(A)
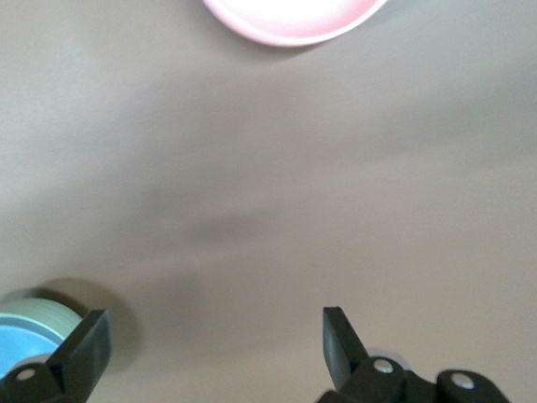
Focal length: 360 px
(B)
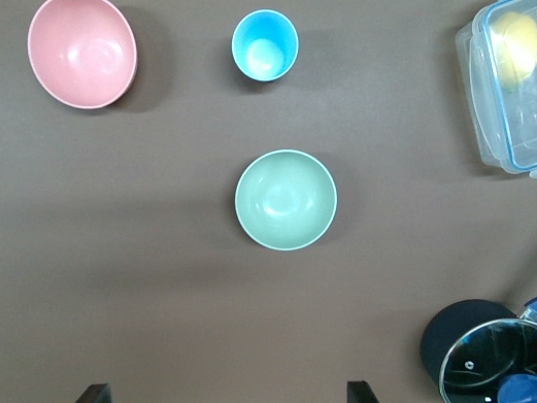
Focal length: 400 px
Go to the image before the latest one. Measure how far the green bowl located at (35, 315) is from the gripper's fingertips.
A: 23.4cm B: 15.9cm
A
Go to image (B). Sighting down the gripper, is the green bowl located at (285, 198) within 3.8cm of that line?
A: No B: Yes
A
